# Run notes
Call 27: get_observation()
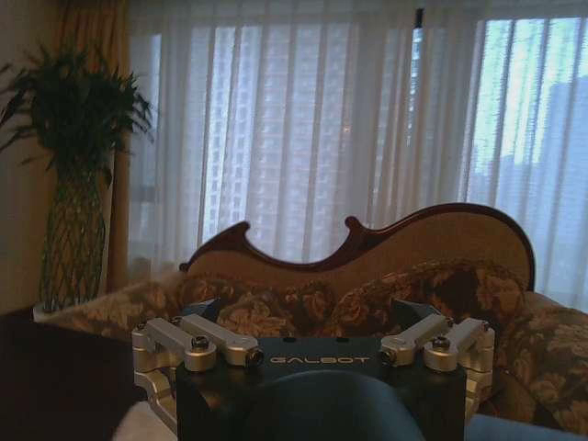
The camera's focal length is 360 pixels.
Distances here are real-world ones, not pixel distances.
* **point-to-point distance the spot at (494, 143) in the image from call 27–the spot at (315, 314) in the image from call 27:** 148 centimeters
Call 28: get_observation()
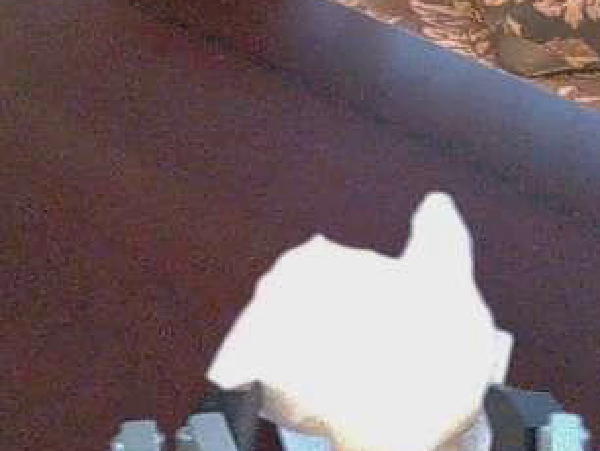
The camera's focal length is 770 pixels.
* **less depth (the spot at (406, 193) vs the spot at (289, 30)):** The spot at (406, 193)
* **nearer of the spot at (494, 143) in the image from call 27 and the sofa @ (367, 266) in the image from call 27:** The sofa @ (367, 266) in the image from call 27
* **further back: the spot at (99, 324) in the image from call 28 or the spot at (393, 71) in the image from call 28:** The spot at (393, 71) in the image from call 28
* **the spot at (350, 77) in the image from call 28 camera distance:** 36 centimeters
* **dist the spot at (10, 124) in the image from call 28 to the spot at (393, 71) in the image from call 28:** 17 centimeters
